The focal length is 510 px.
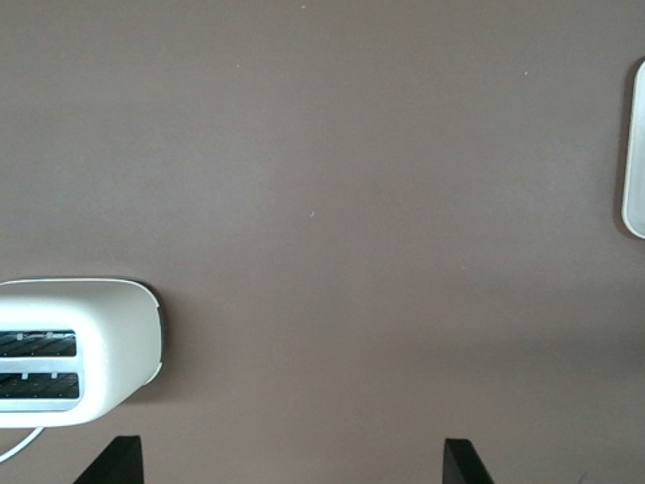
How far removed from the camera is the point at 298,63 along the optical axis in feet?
2.06

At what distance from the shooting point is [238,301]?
24.93 inches

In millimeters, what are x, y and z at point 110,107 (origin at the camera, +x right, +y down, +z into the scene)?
(-258, -163, 632)

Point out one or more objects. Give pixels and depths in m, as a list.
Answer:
- toaster [23,358]: 0.489 m

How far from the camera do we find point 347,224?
0.63 m

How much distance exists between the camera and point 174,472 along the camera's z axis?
63.7 cm

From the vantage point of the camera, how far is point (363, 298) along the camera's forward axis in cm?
63.1

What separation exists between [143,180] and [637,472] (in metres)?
0.72

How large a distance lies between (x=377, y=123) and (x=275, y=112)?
125 mm

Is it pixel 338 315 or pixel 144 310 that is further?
pixel 338 315

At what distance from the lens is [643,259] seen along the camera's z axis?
62.5 centimetres

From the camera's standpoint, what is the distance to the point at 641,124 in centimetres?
61.9

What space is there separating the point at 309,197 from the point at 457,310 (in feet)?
0.76

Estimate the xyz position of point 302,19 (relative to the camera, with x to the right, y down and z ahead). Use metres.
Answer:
(-0.024, -0.265, 0.627)

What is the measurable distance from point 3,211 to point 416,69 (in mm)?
536

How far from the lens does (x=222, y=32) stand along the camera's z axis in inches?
24.75
